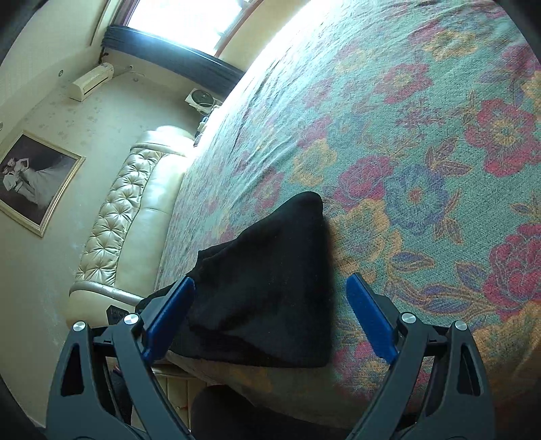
[request] distance from camera to the surface at (252, 336)? Give it in metres.
[reply] 0.20m
[request] Find the distance between the surface at (183, 78) and the camera. Give it in metres.
[reply] 2.44m
[request] How far does the surface at (252, 336) sit from the surface at (183, 78)? Give it in metres.
[reply] 3.46m
[request] Of the surface at (259, 120) and the surface at (307, 356), which sits deeper in the scene?
[reply] the surface at (259, 120)
[request] Find the real distance, not the image one, between the surface at (139, 228) and the surface at (114, 96). Give it in metres.
[reply] 2.22m
[request] What is the distance between the surface at (307, 356) and the surface at (307, 266), measured point to point? Give it in metres.
[reply] 0.08m
[request] Seen from the camera, which is farther off, the surface at (307, 266) or the surface at (114, 96)?
[reply] the surface at (114, 96)
[request] Camera-to-surface at (139, 228) range? Give it in metres.
[reply] 1.19m
